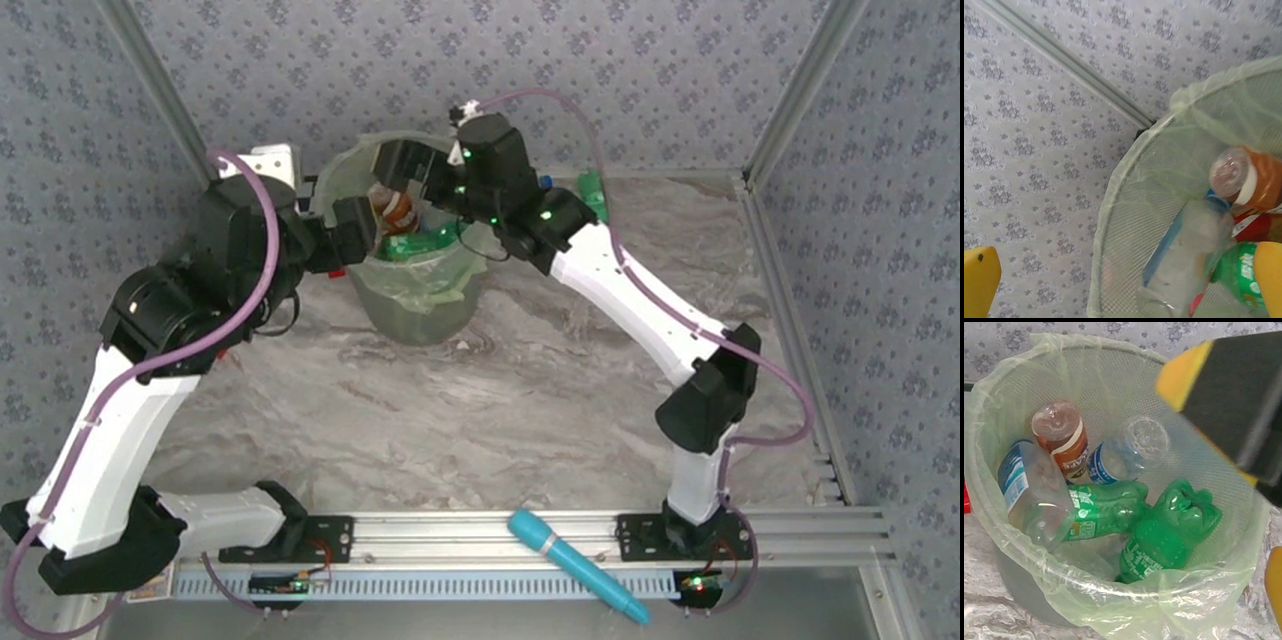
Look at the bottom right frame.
Query: What is the fingertip distance to the bin at pixel (1056,576)?
a) 29 cm
b) 16 cm
Result: b
